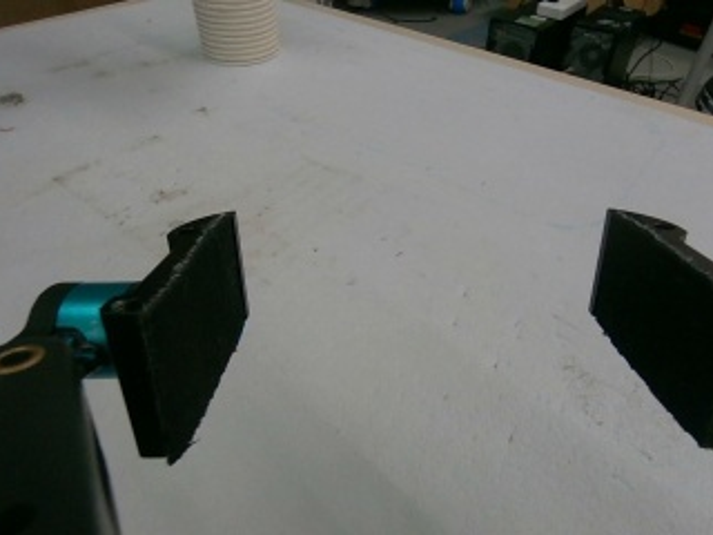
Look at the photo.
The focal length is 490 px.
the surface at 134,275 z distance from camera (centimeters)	24.7
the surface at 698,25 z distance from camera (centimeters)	219.5
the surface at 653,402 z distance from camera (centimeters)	18.9
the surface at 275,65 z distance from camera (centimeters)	44.6
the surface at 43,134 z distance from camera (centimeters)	35.4
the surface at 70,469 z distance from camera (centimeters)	5.0
